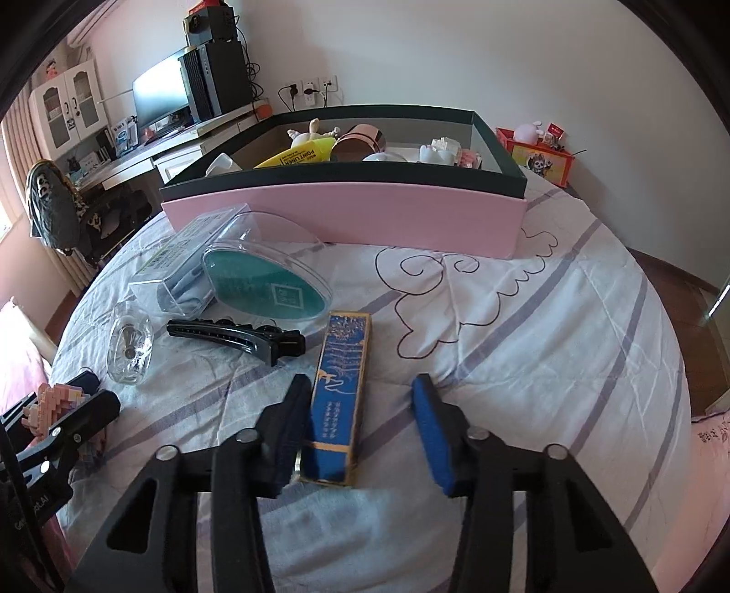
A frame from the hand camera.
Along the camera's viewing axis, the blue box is 3.8 inches out.
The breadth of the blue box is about 0.8 inches.
